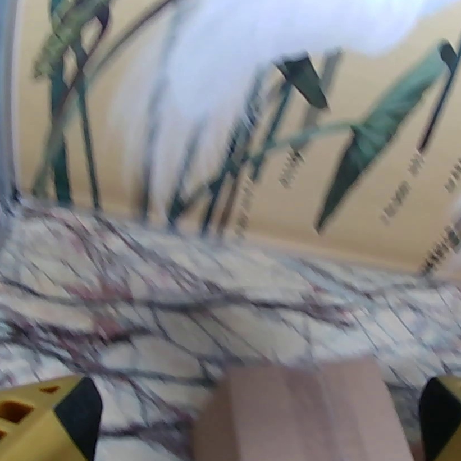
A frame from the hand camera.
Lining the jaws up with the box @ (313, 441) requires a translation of 4 cm to the right and 15 cm down.
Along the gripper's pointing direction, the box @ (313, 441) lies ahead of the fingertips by 6 cm.
